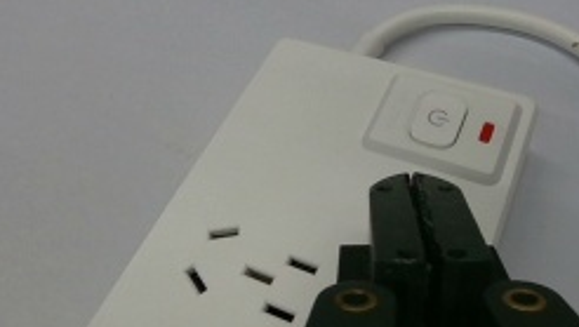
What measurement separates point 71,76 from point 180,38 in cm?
4.4

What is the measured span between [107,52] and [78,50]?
0.01m

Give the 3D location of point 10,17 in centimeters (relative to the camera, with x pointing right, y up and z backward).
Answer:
(-12.0, 6.3, -24.5)

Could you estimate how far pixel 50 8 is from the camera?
24.4cm

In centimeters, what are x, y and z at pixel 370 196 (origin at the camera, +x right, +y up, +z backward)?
(1.5, -0.6, -9.5)

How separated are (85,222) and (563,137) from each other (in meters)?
0.16

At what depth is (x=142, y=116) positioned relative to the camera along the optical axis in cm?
19.8

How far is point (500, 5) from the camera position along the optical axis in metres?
0.19

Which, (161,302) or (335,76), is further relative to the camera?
(335,76)

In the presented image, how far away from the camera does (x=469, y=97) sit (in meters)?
0.14

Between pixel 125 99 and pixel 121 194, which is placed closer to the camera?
pixel 121 194

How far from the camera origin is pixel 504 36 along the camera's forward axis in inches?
7.25

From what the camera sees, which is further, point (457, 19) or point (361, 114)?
point (457, 19)

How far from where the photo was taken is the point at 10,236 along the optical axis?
7.10 inches

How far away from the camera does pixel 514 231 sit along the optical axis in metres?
0.14

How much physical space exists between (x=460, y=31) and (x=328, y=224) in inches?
4.10

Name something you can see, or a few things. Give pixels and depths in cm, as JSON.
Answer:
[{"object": "strip", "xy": [257, 243], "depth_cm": 13.2}, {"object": "lit red lamp", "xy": [488, 130], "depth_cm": 13.4}, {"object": "power button", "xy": [436, 121], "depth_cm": 13.8}]

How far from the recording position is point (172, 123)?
19.3 centimetres
